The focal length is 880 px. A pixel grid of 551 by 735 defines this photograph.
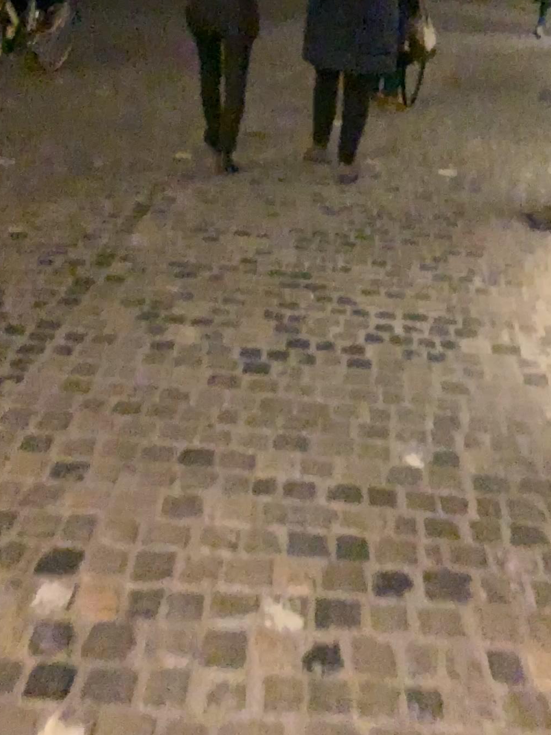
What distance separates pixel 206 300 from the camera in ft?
10.6

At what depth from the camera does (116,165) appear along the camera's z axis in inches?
191

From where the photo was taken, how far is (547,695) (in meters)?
1.61

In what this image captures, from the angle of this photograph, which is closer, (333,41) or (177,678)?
(177,678)

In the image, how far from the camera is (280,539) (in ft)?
6.53

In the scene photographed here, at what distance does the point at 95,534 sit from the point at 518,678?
0.94 meters

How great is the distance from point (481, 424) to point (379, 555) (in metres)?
0.70

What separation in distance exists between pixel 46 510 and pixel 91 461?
22 cm

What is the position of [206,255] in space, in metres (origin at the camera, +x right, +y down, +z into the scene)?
(-0.29, -0.47, 3.66)

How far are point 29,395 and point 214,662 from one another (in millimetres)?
1163

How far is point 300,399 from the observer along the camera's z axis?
2.58 m

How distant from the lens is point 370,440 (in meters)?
2.39

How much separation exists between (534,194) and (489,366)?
221 centimetres

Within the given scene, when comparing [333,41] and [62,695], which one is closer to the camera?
[62,695]

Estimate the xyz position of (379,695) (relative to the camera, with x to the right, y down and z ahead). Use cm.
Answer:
(19, 59, 159)

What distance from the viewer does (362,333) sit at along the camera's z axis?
3.02 meters

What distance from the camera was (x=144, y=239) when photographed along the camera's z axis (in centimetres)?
380

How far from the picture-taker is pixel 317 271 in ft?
11.6

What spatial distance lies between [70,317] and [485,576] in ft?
5.72

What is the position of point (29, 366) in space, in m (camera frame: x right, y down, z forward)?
(-0.75, 0.00, 2.71)
